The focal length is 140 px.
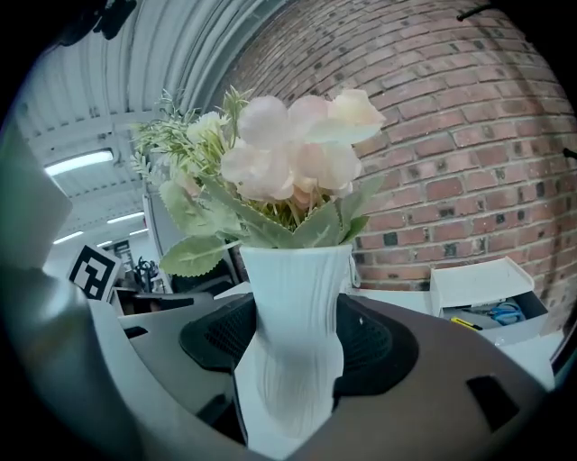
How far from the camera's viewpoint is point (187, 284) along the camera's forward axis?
0.797m

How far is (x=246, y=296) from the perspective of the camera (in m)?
0.085

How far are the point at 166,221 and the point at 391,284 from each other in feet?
4.316

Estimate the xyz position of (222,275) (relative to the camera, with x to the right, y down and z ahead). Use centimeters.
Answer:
(-55.1, 36.5, 99.6)

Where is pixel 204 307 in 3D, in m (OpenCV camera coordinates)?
(-0.048, 0.043, 0.061)

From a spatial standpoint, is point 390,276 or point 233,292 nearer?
point 390,276

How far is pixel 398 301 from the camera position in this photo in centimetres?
30.8

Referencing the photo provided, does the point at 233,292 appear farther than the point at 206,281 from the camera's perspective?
No

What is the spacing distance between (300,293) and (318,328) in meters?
0.029

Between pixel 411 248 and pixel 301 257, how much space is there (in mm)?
437

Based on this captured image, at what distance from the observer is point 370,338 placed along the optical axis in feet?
0.170

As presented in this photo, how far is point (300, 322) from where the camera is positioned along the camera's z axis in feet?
0.237

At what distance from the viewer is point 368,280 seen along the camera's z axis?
435 millimetres

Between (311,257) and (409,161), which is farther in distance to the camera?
(409,161)

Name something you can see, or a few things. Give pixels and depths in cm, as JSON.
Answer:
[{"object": "white ribbed vase", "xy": [296, 288], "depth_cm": 6.9}]

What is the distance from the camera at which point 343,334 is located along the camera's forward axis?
0.239 feet

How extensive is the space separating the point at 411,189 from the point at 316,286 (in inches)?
16.27

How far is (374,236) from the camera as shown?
39.4cm
